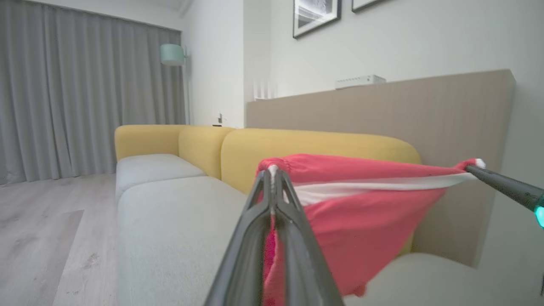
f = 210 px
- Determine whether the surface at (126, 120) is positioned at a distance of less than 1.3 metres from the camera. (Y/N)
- N
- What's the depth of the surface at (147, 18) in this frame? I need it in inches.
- 110.6 inches or so.
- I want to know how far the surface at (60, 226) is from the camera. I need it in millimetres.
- Around 1361 millimetres.
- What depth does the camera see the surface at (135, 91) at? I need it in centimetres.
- It's roughly 288.5 centimetres from the lens.
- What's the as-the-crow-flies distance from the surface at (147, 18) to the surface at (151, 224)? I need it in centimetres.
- I'd say 333.3 centimetres.
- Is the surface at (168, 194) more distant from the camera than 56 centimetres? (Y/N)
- Y
